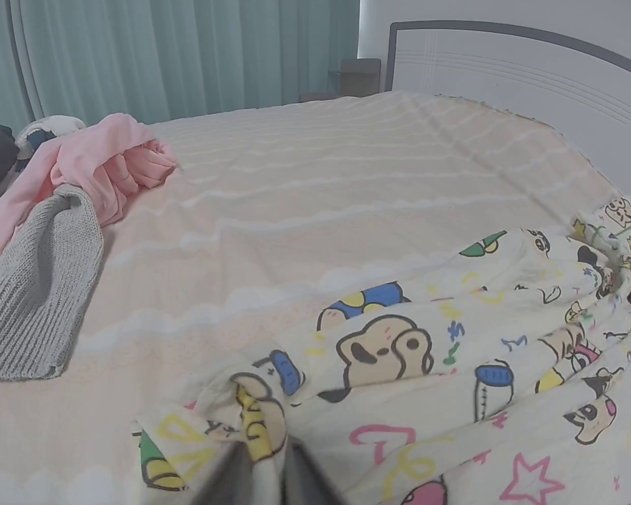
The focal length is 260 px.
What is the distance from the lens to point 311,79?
153.9 centimetres

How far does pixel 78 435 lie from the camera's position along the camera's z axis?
6.3 cm

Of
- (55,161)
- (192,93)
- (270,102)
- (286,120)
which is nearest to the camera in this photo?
(55,161)

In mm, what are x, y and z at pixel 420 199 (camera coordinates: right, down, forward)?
(110, -57, 276)

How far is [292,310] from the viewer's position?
5.25 inches

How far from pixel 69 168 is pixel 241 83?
1.367 metres

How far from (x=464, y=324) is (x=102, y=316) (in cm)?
19.2

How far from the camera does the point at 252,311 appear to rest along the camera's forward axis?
130 millimetres

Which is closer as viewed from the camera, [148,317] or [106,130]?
[148,317]

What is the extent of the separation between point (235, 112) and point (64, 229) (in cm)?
97.9

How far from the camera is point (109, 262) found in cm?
15.7

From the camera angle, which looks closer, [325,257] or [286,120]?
[325,257]

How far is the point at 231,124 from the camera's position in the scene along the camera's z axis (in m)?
0.699

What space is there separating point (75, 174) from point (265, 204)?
0.174 meters

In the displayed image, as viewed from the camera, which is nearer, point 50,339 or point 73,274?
point 50,339

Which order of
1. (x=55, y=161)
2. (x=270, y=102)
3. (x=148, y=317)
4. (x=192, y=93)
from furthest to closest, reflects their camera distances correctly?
(x=270, y=102)
(x=192, y=93)
(x=55, y=161)
(x=148, y=317)

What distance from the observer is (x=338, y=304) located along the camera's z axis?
125 mm

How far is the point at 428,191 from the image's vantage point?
30.0 centimetres

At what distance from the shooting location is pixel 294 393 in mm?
87

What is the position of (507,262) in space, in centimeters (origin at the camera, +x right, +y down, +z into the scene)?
(12.9, 0.2, 16.1)

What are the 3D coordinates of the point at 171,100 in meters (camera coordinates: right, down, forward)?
(-0.665, -0.785, 1.118)

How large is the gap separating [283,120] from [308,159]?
1.430 feet

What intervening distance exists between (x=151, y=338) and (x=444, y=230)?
23.2cm
